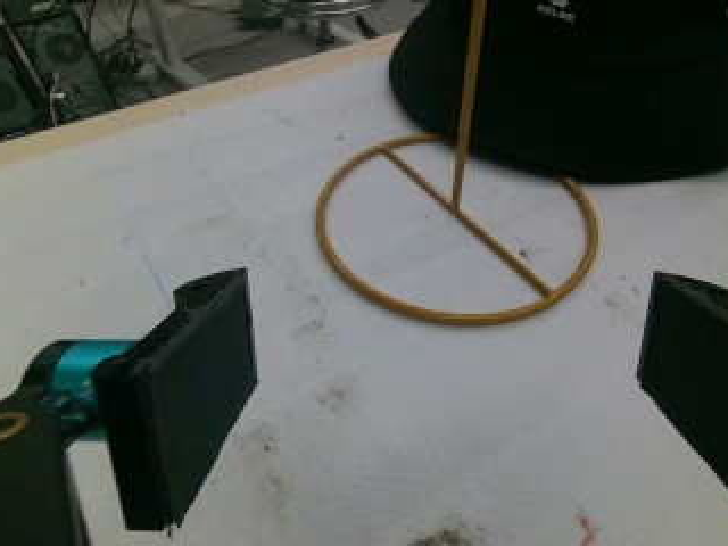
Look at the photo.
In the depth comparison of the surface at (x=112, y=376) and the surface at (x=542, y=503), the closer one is the surface at (x=112, y=376).
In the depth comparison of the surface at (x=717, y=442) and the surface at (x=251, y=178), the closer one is the surface at (x=717, y=442).
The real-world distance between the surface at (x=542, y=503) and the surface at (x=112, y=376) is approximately 16.7cm.
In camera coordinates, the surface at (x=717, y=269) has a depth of 25.1cm.
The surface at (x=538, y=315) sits 23.8cm from the camera.
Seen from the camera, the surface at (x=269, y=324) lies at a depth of 24.3cm.
